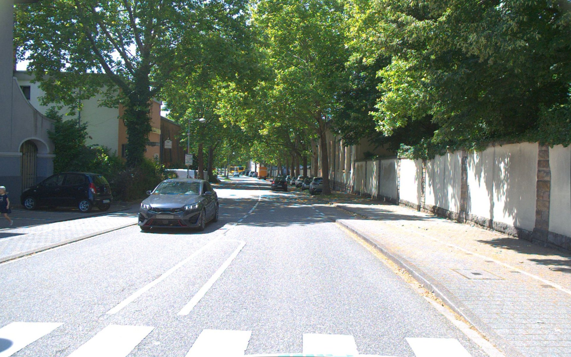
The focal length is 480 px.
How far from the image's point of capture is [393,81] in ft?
74.2

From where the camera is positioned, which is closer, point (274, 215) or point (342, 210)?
point (274, 215)

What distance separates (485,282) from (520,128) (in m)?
7.48

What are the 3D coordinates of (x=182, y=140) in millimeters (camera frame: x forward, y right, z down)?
(63170, -14165, -4407)

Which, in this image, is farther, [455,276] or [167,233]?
[167,233]

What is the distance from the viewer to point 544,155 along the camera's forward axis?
35.3ft

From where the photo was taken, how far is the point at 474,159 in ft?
48.8

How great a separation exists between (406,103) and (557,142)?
390 inches

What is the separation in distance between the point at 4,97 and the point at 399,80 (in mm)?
17594

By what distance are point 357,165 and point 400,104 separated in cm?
2301

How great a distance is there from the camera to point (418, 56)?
449 inches

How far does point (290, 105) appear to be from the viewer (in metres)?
34.9

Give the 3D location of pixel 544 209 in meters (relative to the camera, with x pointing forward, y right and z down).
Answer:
(10.66, 5.66, 0.72)

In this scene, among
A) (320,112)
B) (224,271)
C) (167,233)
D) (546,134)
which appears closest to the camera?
(224,271)

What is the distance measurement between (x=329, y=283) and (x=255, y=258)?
246cm

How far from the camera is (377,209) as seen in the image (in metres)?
23.0

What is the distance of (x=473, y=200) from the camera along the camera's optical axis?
15.3 meters

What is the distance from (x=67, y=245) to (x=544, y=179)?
10.6 metres

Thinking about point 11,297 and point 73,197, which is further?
point 73,197

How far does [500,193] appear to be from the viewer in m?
13.2

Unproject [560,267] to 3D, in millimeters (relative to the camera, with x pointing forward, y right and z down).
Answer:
(7802, 4393, 1430)

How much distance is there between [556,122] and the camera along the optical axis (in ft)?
32.7

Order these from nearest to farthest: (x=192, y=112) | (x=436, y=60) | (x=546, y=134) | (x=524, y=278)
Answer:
(x=524, y=278) < (x=546, y=134) < (x=436, y=60) < (x=192, y=112)
